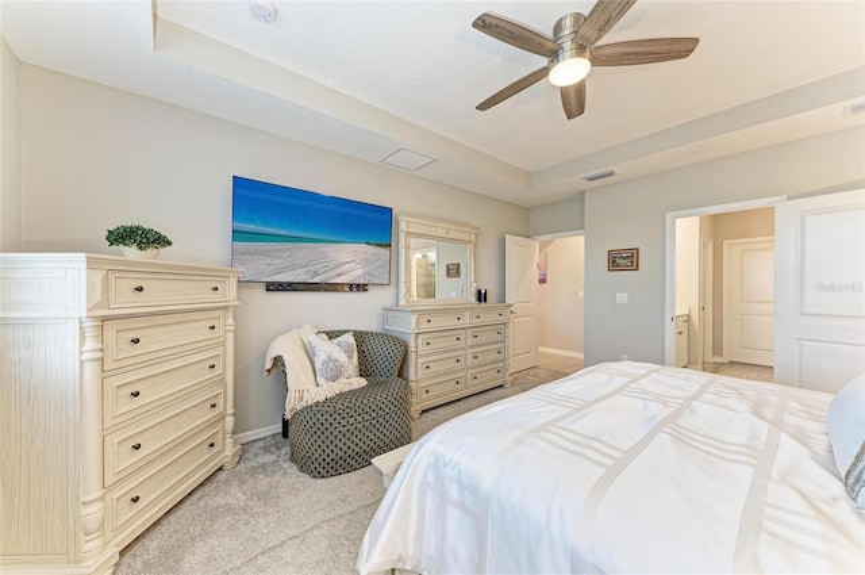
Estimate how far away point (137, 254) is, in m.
1.716
